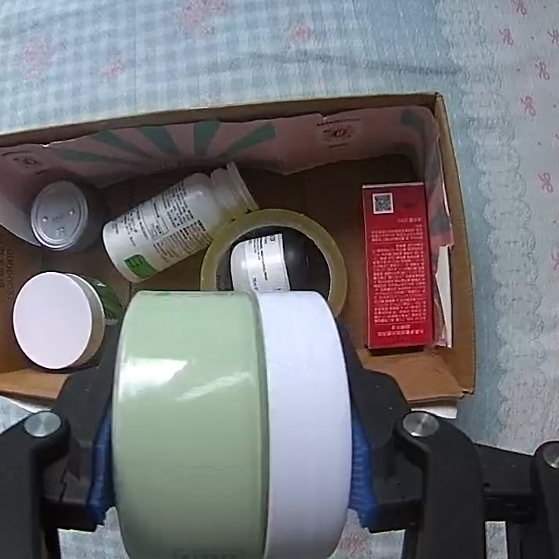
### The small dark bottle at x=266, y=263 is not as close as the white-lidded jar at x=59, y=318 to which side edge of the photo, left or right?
left

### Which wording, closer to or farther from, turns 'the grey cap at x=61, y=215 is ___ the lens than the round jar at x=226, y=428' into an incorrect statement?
closer to

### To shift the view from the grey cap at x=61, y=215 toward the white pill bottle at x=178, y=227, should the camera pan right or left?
right

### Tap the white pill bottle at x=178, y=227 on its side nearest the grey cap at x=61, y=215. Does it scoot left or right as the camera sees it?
right

